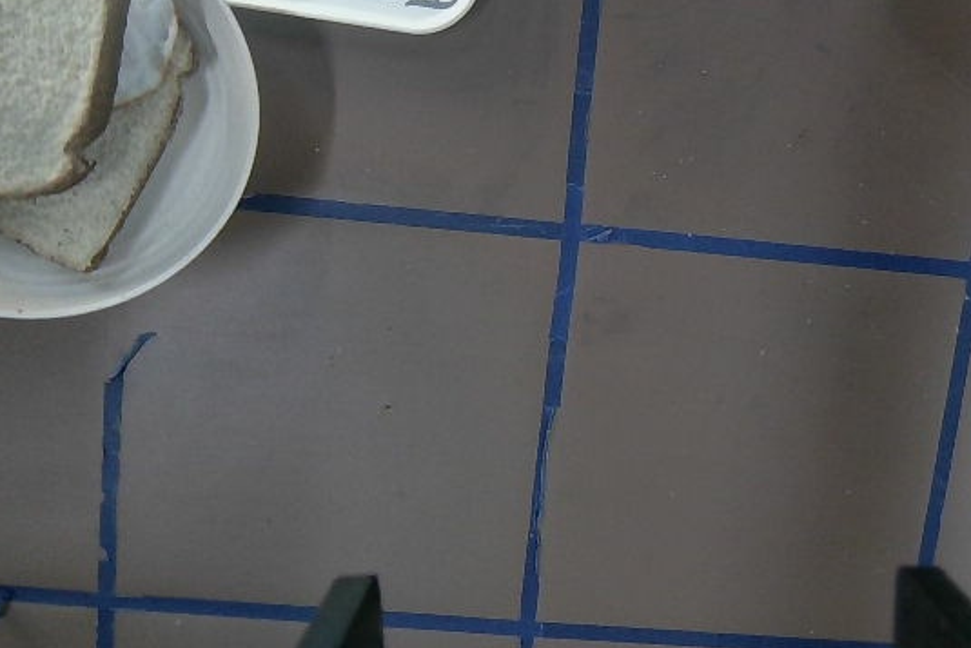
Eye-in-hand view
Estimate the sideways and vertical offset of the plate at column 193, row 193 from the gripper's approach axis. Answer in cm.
left by 20.9, then up by 7.4
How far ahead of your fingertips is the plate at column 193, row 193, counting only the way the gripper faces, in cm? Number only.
29.0
